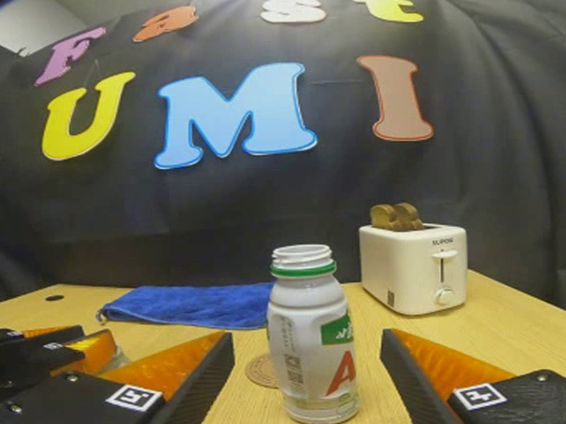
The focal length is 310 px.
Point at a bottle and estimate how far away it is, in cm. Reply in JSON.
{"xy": [311, 332], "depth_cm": 19.5}
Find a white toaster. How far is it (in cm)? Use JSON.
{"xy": [411, 260], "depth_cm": 39.7}
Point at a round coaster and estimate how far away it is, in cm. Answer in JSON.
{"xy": [261, 374], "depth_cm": 31.3}
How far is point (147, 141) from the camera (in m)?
0.67
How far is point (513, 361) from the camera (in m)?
0.25
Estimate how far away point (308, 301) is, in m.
0.20
